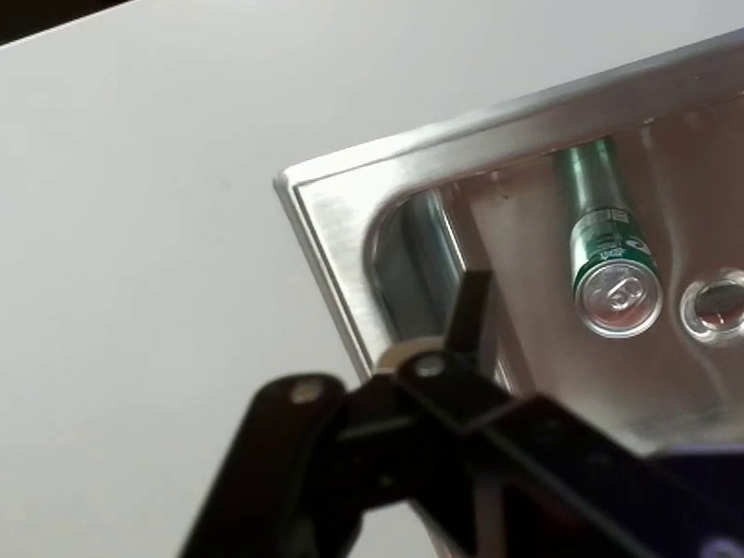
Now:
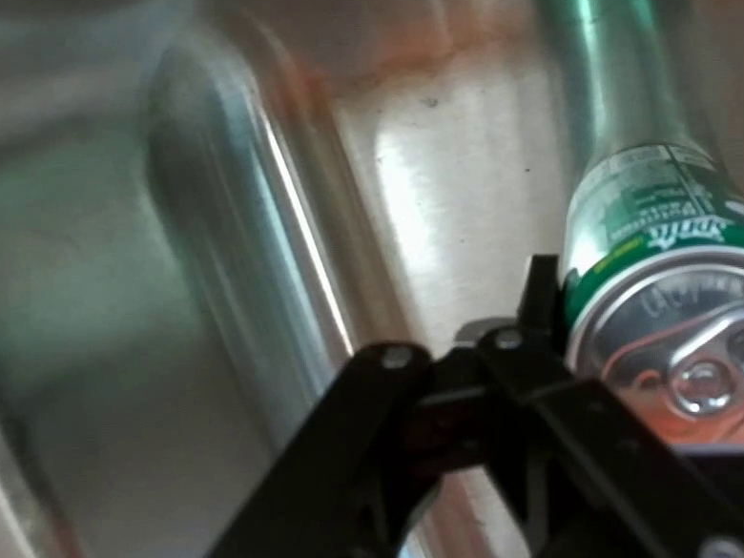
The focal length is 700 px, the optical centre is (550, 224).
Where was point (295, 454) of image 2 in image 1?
on the gripper
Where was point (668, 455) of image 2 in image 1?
on the gripper
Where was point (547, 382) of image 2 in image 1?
on the gripper
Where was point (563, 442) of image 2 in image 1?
on the gripper
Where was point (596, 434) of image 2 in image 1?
on the gripper
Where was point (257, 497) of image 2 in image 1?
on the gripper
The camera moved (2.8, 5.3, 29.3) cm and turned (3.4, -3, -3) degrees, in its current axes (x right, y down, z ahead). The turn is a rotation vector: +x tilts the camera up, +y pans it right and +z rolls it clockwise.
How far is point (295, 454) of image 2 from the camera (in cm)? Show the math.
In image 1: it moves with the camera, so can't triangulate
Depth by eye ≈ 9.5 cm
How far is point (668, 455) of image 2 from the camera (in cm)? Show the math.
In image 1: it moves with the camera, so can't triangulate
Depth by eye ≈ 8.7 cm
